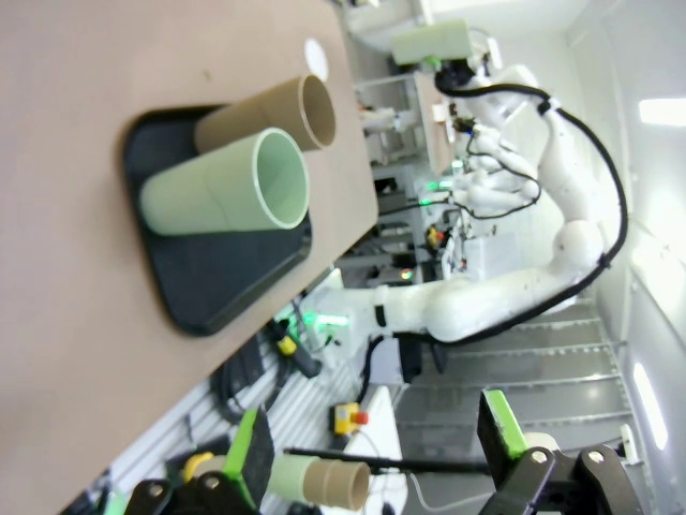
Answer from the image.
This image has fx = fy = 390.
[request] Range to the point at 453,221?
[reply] 261.5 cm
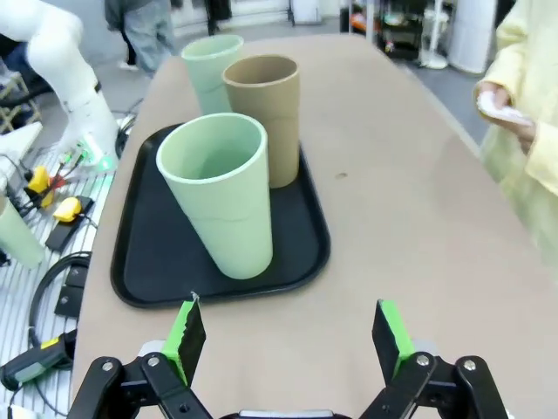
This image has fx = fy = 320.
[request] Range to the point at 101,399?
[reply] 7.8 cm
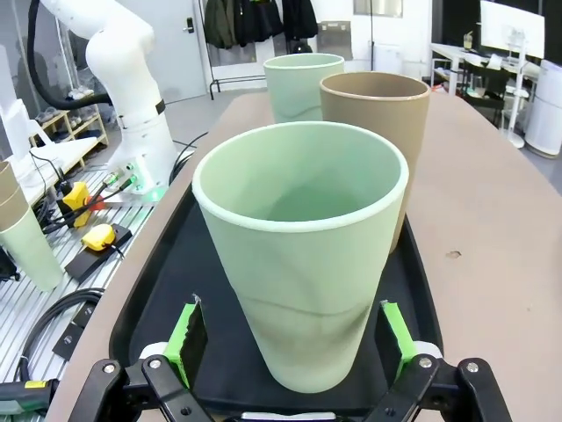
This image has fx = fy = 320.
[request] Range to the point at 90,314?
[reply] 42.5 cm
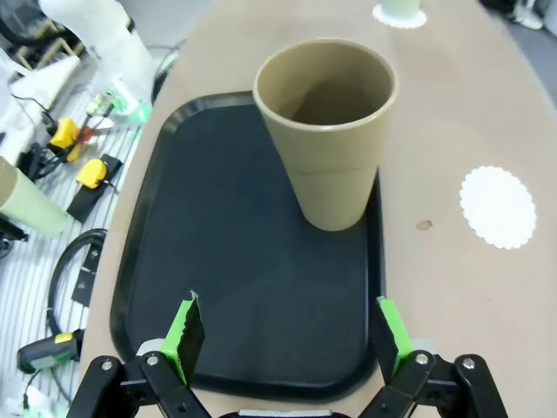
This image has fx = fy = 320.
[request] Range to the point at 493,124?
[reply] 32.2 cm
